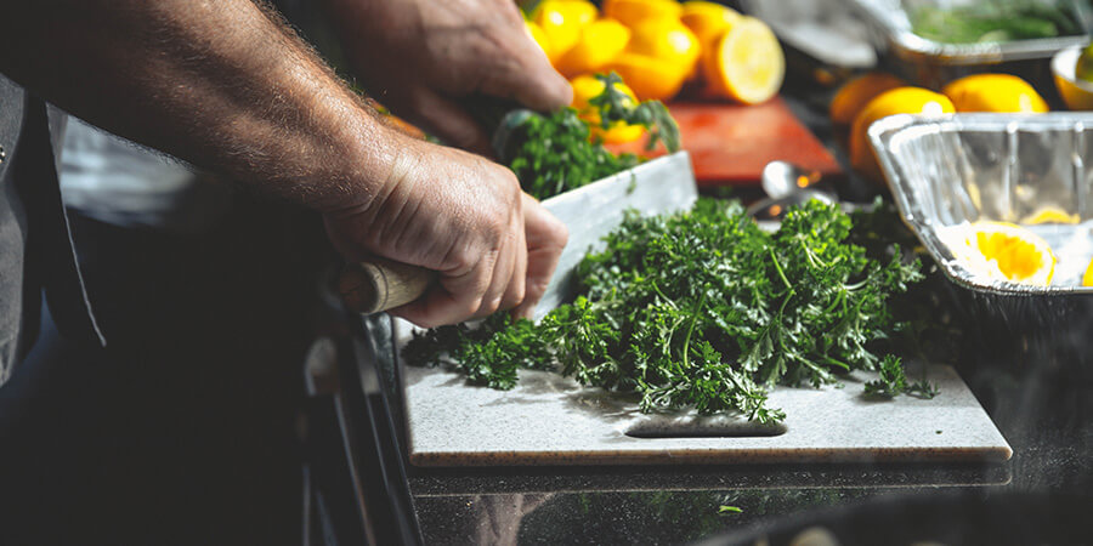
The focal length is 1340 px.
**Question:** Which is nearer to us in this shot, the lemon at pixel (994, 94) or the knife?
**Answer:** the knife

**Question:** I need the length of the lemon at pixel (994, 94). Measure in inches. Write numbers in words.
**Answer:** three inches

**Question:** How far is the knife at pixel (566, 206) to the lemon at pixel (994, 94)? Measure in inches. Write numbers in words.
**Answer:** fourteen inches

